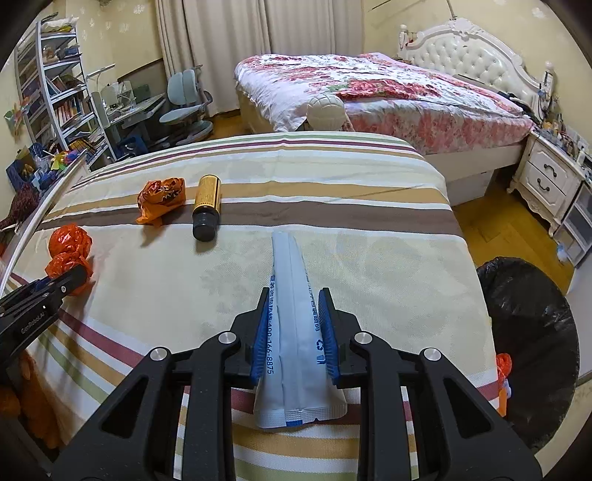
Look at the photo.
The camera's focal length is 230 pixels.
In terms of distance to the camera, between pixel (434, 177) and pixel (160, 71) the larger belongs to pixel (160, 71).
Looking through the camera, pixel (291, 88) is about 57 cm away.
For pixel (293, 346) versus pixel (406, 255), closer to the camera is pixel (293, 346).
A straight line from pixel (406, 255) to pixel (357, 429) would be 12 cm long.
